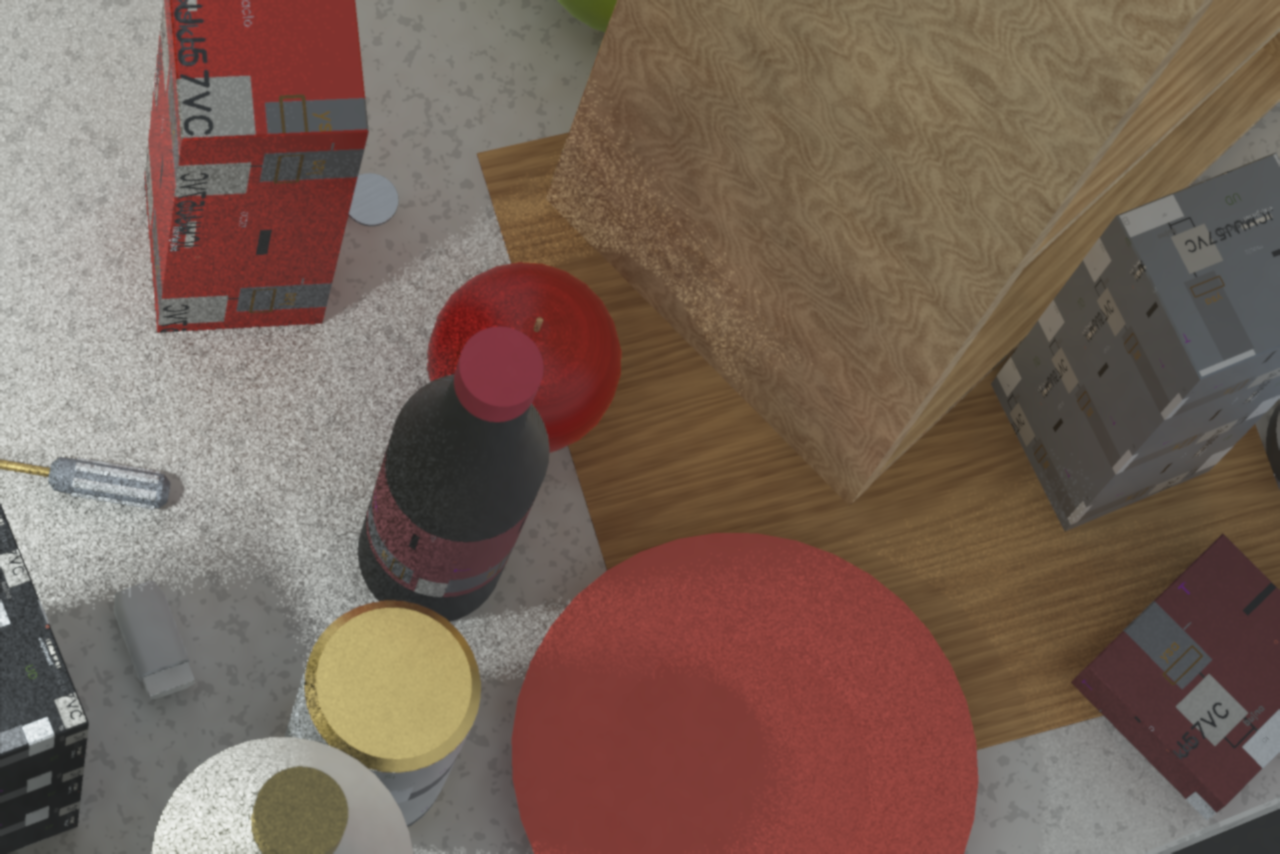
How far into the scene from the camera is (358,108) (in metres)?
1.432

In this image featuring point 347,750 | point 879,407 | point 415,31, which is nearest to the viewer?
point 347,750

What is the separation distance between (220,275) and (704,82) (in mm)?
223

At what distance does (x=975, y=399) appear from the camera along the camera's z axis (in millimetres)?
1658

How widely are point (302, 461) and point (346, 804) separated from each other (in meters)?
0.378

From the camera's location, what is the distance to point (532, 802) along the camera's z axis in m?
1.551

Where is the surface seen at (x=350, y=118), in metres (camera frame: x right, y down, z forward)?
(-0.106, -0.113, 1.430)

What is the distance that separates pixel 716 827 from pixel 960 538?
6.52 inches

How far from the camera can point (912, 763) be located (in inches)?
62.64

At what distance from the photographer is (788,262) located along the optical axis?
151.4 centimetres

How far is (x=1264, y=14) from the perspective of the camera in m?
1.436

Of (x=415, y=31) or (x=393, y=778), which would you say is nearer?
(x=393, y=778)

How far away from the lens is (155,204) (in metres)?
1.573

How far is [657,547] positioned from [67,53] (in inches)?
12.84

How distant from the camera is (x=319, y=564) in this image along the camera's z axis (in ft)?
5.220

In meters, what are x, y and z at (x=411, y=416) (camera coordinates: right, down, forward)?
(-0.085, -0.004, 1.456)

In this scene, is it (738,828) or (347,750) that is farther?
(738,828)

